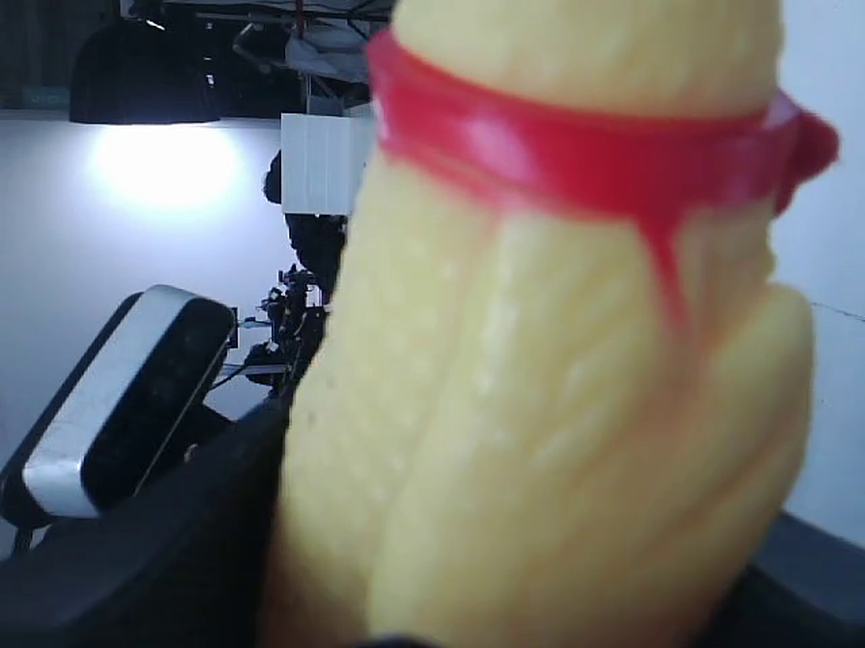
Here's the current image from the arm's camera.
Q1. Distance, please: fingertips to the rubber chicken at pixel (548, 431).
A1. ~0.059 m

